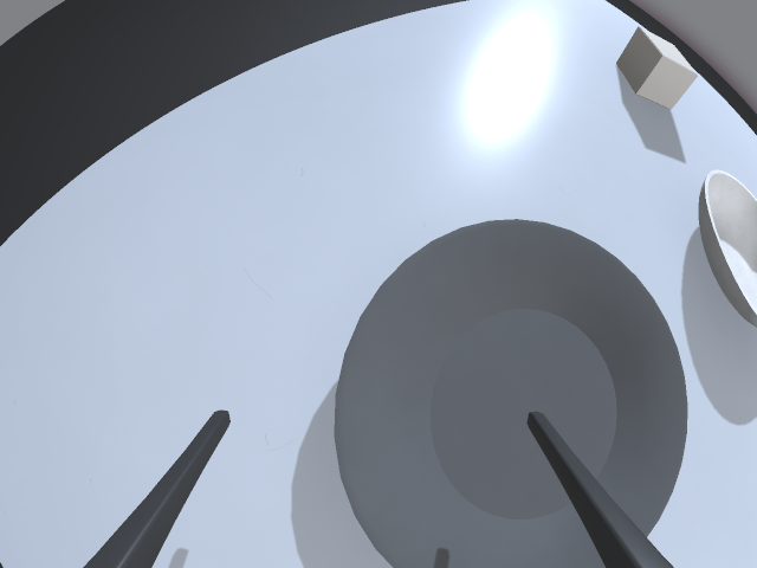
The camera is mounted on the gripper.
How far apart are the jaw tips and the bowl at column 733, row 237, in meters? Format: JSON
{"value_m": 0.284}
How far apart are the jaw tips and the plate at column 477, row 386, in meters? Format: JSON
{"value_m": 0.052}
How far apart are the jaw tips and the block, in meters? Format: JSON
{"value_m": 0.328}
